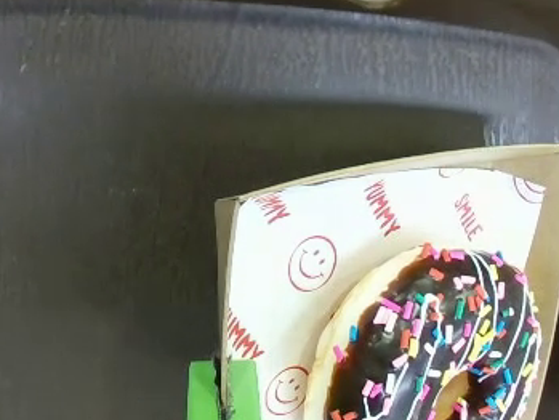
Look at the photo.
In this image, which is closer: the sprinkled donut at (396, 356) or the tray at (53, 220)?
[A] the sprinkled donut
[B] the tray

A

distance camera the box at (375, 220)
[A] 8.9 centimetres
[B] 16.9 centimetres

B

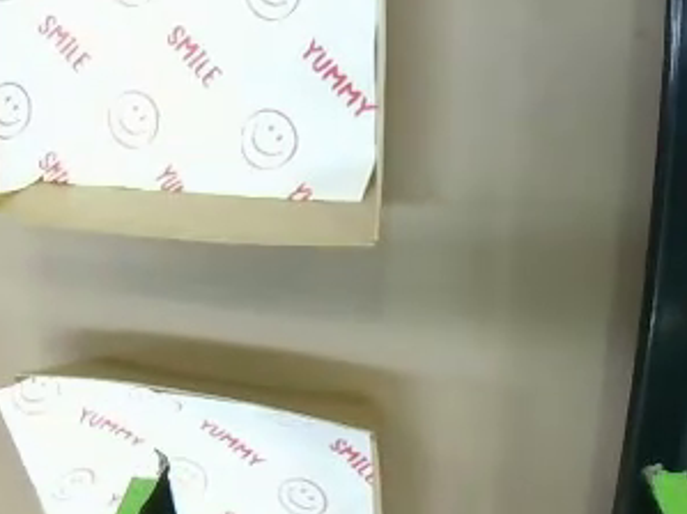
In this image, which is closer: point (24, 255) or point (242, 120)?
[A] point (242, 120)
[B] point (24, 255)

A

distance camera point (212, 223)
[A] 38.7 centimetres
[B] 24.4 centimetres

B

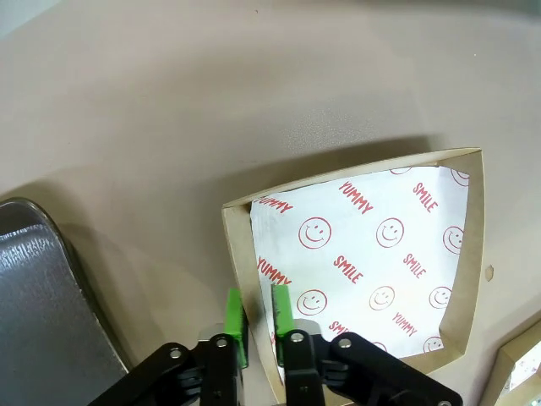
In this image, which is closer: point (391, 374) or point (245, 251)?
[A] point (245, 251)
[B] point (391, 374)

B

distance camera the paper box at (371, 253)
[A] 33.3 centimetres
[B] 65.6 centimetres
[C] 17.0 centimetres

C

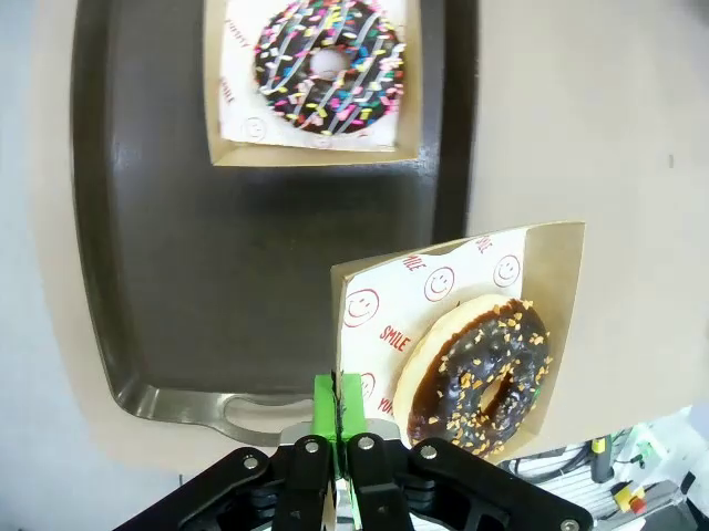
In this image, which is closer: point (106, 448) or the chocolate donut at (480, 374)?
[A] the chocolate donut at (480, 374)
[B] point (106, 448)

A

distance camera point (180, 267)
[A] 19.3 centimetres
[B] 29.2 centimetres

B

